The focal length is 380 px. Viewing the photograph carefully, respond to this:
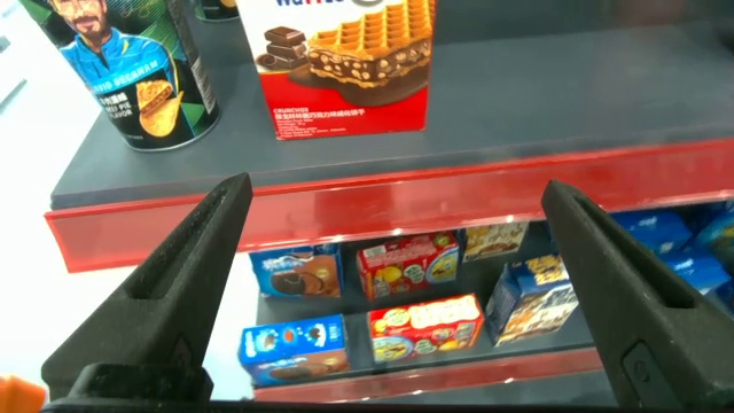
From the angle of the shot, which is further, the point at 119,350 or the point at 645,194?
the point at 645,194

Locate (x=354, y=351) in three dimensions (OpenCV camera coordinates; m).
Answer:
(-0.016, 0.201, 0.534)

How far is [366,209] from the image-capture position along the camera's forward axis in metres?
0.226

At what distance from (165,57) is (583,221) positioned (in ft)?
0.699

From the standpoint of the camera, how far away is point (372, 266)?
547 mm

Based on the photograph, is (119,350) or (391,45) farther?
(391,45)

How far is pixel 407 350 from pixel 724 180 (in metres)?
0.383

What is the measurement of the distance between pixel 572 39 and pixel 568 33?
0.43 inches

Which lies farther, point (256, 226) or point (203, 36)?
point (203, 36)

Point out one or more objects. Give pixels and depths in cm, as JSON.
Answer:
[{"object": "dark can", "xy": [137, 69], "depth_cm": 19.7}, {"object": "wafer box", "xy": [343, 69], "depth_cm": 20.1}]

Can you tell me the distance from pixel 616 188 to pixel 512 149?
0.244ft

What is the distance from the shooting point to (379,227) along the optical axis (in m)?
0.233

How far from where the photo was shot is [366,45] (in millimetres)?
191

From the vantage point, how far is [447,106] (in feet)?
0.829

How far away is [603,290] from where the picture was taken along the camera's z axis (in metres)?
0.093

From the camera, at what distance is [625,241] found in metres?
0.095

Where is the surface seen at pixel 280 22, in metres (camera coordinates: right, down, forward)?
(-0.041, -0.090, 0.176)

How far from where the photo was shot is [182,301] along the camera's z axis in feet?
0.266
